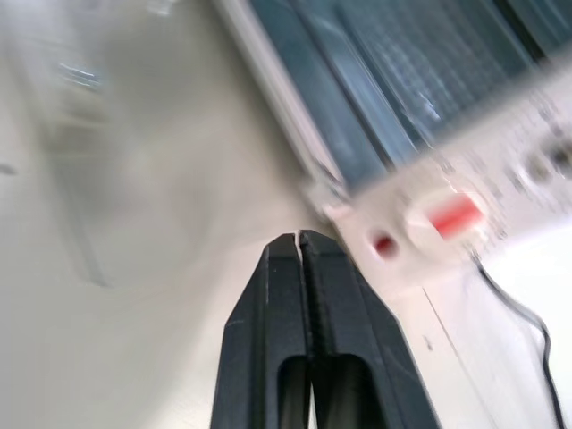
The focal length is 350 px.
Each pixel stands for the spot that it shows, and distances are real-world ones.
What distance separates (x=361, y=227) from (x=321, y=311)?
0.551ft

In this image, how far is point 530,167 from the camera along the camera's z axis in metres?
0.174

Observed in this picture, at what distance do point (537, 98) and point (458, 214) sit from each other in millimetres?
67

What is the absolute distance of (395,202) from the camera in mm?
213

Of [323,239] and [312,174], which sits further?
[312,174]

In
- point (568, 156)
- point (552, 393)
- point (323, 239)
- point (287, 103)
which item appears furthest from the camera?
point (552, 393)

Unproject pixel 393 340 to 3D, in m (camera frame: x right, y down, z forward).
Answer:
(0.020, 0.022, 0.061)

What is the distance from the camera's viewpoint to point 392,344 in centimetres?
6.1

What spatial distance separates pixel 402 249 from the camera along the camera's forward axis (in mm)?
213

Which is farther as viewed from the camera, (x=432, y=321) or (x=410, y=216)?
(x=432, y=321)

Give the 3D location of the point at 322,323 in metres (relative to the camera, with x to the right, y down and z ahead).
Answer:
(0.007, 0.019, 0.063)

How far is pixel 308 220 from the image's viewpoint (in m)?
0.232

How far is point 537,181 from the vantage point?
0.570ft

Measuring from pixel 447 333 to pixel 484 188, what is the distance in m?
0.168

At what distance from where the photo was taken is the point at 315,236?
0.086m

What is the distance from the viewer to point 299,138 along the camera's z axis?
0.749 feet

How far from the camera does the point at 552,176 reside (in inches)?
6.69

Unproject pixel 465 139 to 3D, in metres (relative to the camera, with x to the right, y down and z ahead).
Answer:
(0.100, -0.041, 0.191)

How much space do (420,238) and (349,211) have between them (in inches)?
1.83

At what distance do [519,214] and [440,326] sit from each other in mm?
152

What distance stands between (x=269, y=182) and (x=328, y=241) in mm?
140

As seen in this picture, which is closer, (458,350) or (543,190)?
(543,190)

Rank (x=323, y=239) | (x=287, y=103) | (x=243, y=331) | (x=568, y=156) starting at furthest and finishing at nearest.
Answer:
1. (x=287, y=103)
2. (x=568, y=156)
3. (x=323, y=239)
4. (x=243, y=331)
